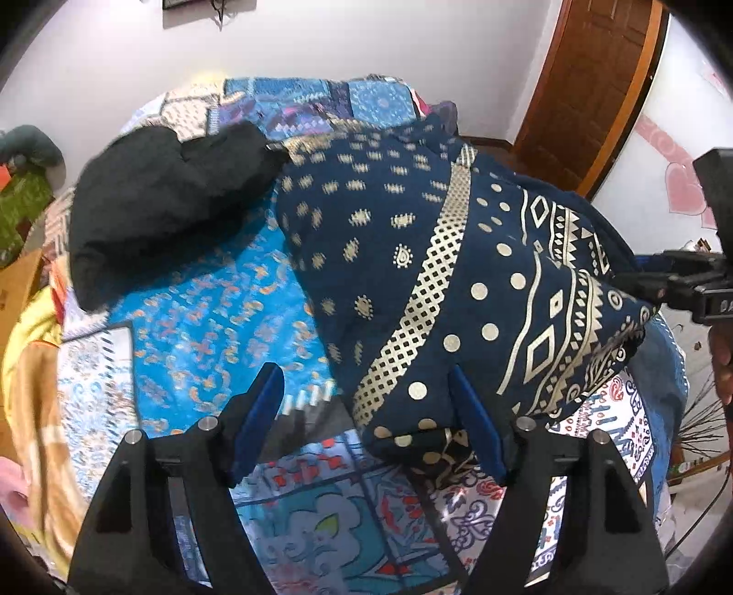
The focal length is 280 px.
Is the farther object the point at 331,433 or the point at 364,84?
the point at 364,84

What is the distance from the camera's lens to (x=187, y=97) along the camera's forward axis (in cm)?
38.2

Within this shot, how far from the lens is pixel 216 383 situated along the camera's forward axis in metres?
0.194

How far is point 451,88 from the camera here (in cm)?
135.9

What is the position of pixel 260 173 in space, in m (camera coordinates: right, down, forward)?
(-0.096, -0.111, 0.224)

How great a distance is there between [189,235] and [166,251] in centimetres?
3.1

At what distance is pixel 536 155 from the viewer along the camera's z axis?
166.3 cm

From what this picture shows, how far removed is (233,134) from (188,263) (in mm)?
183

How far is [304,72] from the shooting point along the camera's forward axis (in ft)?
3.315

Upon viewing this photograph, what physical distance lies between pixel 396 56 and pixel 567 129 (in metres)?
1.245

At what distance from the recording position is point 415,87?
1.295m

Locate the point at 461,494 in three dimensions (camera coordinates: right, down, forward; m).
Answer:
(0.049, 0.103, 0.113)

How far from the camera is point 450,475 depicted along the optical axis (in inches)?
4.78

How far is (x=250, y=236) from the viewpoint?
0.276m

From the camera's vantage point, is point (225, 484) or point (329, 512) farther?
point (329, 512)

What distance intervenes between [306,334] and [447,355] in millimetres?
113

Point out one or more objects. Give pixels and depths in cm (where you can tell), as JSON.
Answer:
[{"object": "navy patterned garment", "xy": [458, 284]}, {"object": "matt patchwork bedspread", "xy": [193, 321], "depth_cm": 22.9}]

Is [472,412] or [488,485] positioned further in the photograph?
[488,485]
